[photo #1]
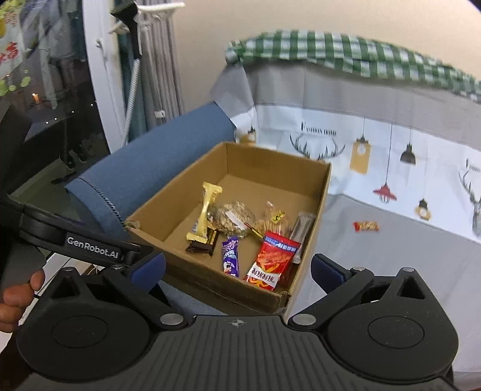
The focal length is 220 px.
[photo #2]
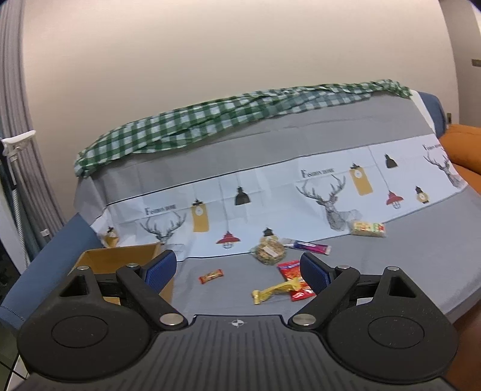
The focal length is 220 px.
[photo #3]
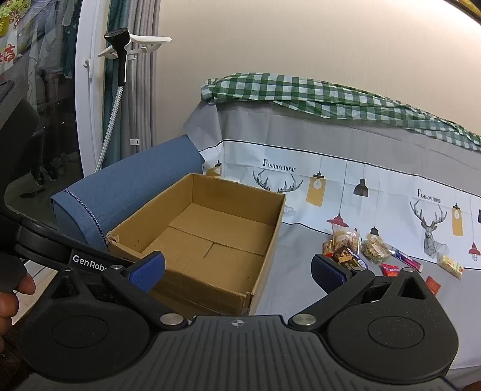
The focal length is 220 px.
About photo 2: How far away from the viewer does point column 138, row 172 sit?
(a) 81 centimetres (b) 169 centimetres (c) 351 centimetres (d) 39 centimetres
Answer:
a
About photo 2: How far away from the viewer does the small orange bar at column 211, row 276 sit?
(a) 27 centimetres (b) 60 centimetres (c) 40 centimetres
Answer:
b
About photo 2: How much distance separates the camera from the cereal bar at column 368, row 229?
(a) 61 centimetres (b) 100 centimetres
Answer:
a
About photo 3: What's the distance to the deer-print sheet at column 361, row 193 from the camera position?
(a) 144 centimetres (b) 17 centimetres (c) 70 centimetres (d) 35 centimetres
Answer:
c
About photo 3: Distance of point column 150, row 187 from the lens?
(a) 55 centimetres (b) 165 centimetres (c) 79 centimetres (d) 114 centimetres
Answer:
a
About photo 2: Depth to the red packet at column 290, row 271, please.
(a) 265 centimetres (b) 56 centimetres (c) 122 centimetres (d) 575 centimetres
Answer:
b
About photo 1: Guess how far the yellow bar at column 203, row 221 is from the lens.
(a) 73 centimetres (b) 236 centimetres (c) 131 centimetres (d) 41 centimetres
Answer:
d
